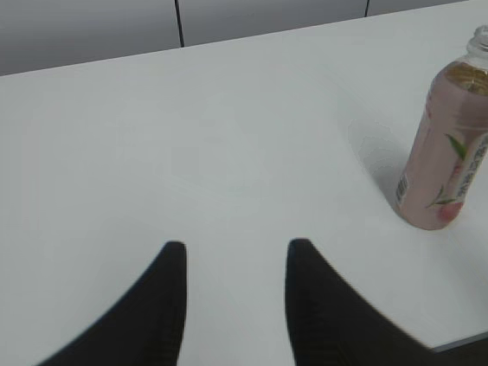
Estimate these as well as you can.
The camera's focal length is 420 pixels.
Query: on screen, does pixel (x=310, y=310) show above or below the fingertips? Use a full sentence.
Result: Pixel (x=310, y=310) appears below the fingertips in the picture.
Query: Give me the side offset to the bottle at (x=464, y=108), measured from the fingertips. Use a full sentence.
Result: The left-right offset of the bottle at (x=464, y=108) with respect to the end effector is 0.182 metres right.
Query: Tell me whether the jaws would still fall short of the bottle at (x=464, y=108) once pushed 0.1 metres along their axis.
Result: yep
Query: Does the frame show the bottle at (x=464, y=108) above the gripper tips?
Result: Yep.
